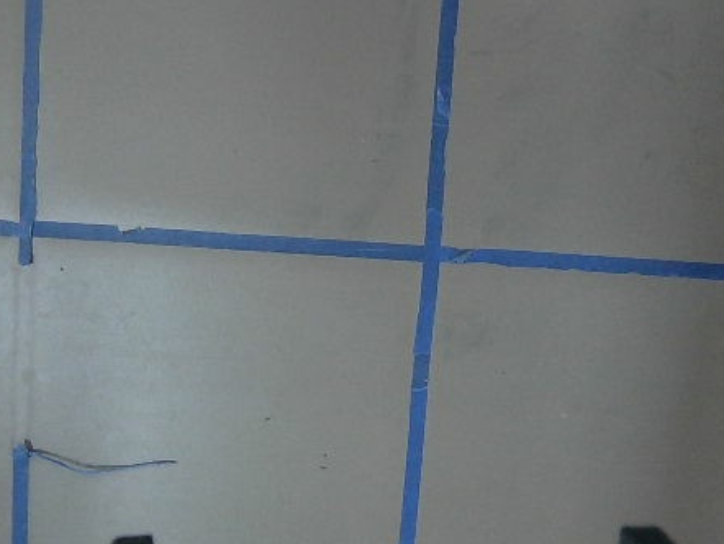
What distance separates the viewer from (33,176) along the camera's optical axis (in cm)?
45.4

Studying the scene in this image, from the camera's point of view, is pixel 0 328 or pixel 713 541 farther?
pixel 713 541

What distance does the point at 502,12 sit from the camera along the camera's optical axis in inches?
17.89

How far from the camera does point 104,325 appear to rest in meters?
0.47

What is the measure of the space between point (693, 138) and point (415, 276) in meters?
0.19

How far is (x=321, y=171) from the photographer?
0.46 m

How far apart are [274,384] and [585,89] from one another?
0.854ft

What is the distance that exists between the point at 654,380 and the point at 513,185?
15.2 cm

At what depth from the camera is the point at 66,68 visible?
44.8cm

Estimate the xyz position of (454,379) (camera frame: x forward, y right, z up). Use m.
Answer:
(0.480, 0.058, -0.067)

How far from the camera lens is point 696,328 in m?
0.48

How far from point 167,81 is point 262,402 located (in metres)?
0.20

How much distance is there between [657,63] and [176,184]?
29.7cm

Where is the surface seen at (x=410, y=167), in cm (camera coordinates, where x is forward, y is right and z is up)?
(46.3, 2.9, 6.3)

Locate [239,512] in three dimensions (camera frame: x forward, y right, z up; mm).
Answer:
(485, -78, -154)

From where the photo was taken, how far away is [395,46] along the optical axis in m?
0.45

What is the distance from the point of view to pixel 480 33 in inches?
17.93

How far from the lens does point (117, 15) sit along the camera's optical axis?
0.45 meters

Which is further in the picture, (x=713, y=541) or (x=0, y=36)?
(x=713, y=541)

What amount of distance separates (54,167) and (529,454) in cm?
34.4
